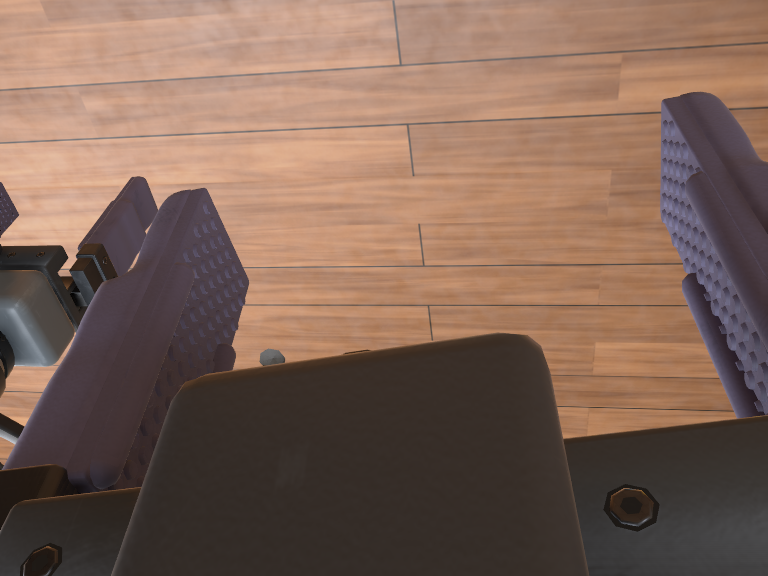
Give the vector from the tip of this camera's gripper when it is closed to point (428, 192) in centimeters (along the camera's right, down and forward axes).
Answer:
(9.0, -19.8, 147.4)

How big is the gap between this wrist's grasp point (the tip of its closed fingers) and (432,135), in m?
1.414

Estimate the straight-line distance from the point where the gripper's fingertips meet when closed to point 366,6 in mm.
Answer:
1323

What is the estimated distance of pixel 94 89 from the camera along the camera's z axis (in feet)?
5.170

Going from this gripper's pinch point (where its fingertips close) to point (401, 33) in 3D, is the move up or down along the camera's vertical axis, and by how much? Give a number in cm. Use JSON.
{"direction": "up", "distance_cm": 47.7}

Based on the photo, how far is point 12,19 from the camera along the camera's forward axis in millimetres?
1493

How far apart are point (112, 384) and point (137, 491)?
0.035 metres

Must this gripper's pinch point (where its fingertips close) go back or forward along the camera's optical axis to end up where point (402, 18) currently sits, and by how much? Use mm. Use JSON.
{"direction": "forward", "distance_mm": 1221}

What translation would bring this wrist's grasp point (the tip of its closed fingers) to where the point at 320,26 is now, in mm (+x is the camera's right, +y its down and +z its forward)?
(-136, -496, 1254)

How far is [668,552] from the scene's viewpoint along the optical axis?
62 mm

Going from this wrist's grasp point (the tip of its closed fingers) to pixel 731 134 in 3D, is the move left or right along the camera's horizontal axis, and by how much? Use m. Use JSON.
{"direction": "right", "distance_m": 0.049}

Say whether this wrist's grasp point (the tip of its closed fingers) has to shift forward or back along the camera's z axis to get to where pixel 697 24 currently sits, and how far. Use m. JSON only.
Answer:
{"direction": "forward", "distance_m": 1.152}

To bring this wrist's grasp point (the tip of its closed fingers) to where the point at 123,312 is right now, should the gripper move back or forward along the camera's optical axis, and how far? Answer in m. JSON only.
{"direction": "back", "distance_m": 0.032}

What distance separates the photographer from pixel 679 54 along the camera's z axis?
134.9 cm

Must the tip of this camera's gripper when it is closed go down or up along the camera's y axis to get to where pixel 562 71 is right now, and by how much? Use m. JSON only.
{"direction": "up", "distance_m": 0.404}

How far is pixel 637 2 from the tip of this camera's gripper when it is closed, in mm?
1324

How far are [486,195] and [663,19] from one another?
19.70 inches

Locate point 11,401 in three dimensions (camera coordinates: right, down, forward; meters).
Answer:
(-1.255, 0.383, 2.414)

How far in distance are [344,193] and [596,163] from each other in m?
0.564

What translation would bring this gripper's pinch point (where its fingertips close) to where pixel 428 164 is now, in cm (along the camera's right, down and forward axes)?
(8.7, -25.3, 142.6)
